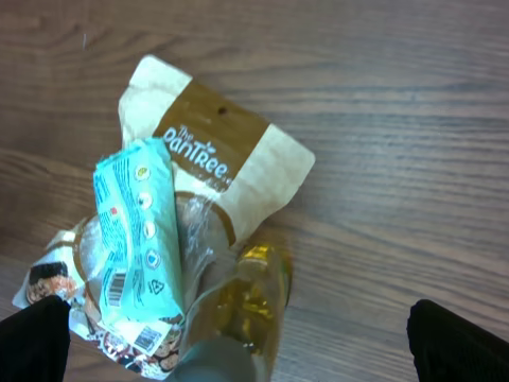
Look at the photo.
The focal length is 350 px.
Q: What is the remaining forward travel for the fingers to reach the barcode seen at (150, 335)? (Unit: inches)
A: 4.5
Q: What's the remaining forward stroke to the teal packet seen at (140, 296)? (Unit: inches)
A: 4.0
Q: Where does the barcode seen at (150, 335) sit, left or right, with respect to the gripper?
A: left
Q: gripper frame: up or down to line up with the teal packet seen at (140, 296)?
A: down
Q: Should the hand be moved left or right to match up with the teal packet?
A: left
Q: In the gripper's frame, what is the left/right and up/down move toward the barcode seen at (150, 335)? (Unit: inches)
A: 2.9 to the left / 5.3 down
